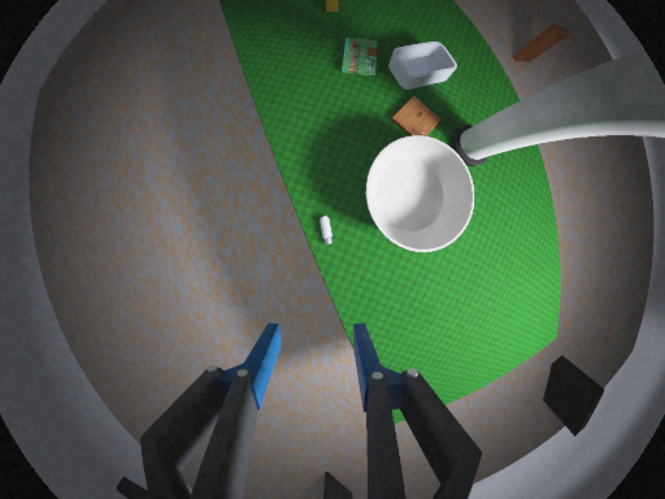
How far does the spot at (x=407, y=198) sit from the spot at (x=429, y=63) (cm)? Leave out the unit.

33.3

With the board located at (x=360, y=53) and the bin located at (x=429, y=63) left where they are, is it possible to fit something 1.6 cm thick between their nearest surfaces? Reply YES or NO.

YES

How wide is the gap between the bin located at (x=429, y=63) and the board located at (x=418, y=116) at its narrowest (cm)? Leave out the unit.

2.2

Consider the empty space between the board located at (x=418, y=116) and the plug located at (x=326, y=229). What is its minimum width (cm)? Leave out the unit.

23.2

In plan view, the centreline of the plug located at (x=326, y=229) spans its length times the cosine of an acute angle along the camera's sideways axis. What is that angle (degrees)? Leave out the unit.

80

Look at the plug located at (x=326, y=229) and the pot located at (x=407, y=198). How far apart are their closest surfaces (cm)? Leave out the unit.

8.1

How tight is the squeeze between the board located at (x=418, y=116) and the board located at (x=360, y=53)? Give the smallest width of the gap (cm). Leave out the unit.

9.1

